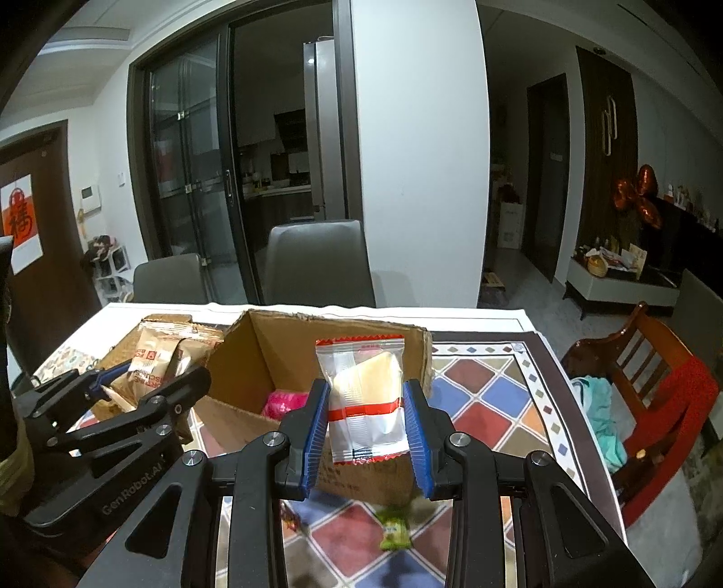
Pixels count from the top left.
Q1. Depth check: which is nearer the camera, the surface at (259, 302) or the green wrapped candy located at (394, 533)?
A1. green wrapped candy located at (394, 533)

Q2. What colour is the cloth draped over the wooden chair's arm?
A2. Red

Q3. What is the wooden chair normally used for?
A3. It is normally used for sitting on.

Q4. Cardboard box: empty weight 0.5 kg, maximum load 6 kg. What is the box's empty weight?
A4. The box's empty weight is 0.5 kg.

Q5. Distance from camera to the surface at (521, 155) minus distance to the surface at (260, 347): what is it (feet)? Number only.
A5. 7.3

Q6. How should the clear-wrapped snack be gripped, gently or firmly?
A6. Gently

